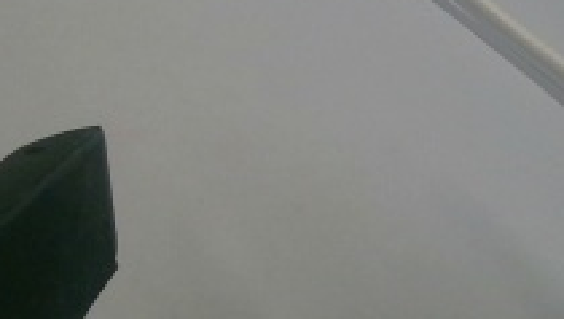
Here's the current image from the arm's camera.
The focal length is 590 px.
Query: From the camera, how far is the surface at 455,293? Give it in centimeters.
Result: 17.2 centimeters.
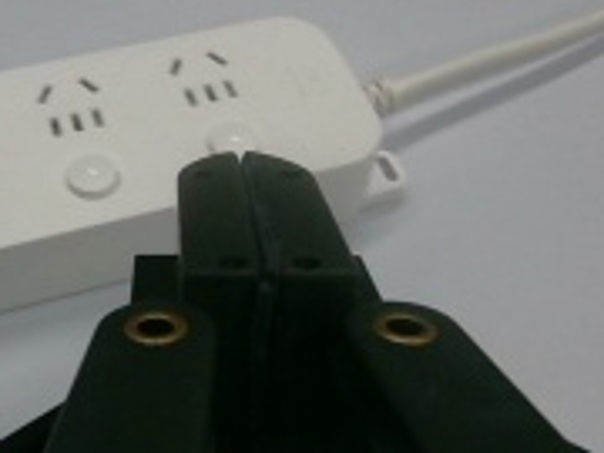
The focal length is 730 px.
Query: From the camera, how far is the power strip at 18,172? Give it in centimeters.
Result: 19.7 centimeters.
